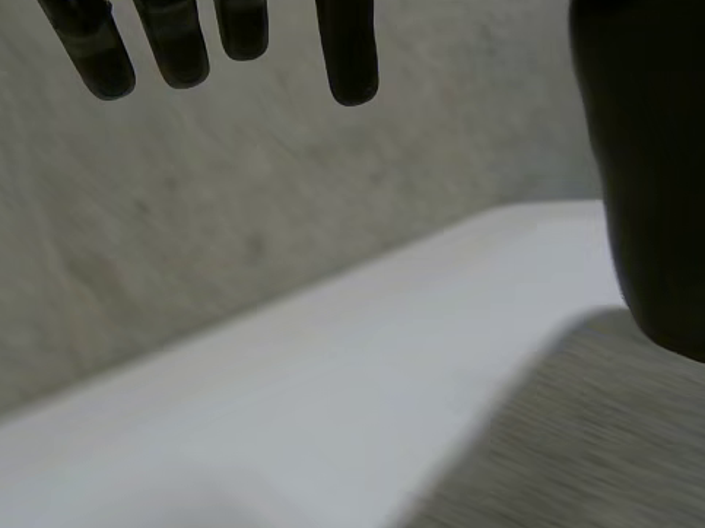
Operator: how far away is pixel (437,293) from the camera in this shot
Robot: about 22.9 inches
Operator: how far away is pixel (361,273) from the camera in this shot
Robot: about 28.4 inches
Operator: how far away is pixel (44,164) from the camera in this shot
Robot: about 21.0 inches
Operator: how far away is pixel (479,420) from the camera in this shot
Robot: about 13.7 inches
Operator: how far away is pixel (120,113) from the camera in this shot
Robot: about 22.5 inches
Operator: how far away is pixel (428,242) from the camera in this shot
Robot: about 31.5 inches
Operator: So is pixel (237,113) further from the camera than 60 inches, would you say?
Robot: no
Operator: Give me the direct distance from pixel (428,242) to pixel (479,420).
Robot: about 18.5 inches
